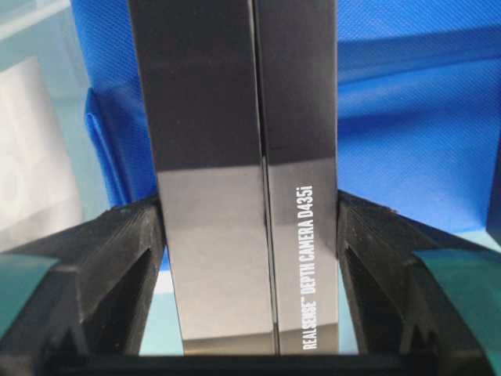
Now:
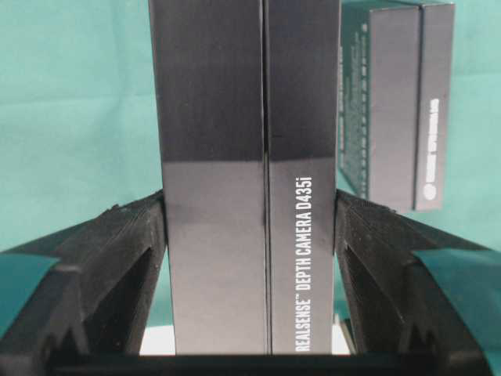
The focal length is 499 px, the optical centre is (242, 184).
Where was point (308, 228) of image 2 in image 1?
moved
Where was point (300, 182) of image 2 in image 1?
moved
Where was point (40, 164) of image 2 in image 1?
out of view
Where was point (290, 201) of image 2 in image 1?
moved
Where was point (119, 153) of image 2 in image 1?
out of view
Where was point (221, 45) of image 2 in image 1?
out of view
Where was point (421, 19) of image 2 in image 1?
out of view
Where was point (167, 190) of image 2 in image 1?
moved
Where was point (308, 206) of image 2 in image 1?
moved
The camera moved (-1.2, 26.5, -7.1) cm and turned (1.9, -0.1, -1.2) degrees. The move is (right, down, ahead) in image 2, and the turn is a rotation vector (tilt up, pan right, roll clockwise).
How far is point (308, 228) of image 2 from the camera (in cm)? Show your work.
Match in image 1: it moved, so can't triangulate
Depth by eye ~ 15.6 cm
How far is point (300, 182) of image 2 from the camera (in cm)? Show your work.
Match in image 1: it moved, so can't triangulate
Depth by eye ~ 15.2 cm
